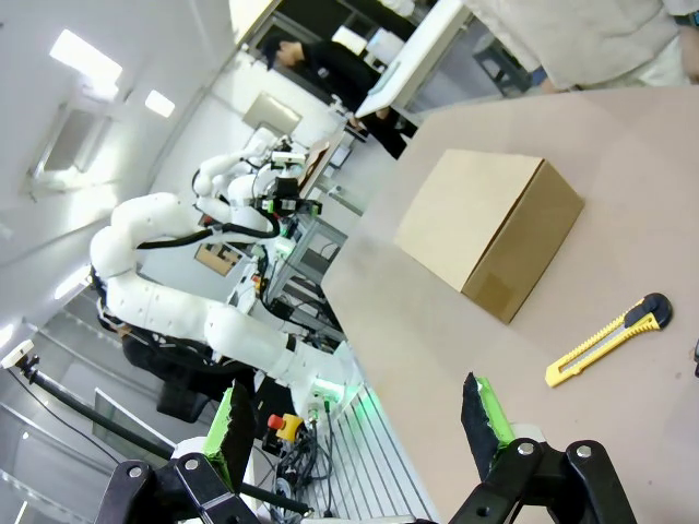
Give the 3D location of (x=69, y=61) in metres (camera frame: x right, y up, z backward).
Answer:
(-1.710, 1.290, -1.748)

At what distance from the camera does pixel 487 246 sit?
0.423 metres

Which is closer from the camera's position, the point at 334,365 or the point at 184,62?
the point at 334,365

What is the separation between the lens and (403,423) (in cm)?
53.0

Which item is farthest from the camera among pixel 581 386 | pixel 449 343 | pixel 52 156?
pixel 52 156

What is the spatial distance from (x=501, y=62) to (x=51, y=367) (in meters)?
4.648

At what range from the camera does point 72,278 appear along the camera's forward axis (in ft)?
12.670

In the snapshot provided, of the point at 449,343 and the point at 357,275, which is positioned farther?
the point at 357,275

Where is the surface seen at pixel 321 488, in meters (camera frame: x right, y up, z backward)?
(-0.065, -0.507, -0.844)

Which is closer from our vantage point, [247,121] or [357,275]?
[357,275]

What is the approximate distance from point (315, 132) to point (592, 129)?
5734 millimetres

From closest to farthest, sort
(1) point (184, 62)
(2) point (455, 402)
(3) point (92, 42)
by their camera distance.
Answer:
(2) point (455, 402) < (3) point (92, 42) < (1) point (184, 62)

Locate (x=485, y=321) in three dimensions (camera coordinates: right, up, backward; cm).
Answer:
(17.7, -6.3, -49.7)

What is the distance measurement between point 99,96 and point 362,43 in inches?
125.41

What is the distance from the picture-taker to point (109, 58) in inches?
87.02

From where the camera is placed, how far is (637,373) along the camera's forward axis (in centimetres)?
27.7

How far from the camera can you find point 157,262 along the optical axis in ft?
17.836

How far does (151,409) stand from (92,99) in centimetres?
302.6

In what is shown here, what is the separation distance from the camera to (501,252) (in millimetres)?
429

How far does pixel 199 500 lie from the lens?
3.42 inches

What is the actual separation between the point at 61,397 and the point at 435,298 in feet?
2.105

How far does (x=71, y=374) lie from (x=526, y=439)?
170.08 inches

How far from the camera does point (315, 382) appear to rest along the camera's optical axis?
95.1cm
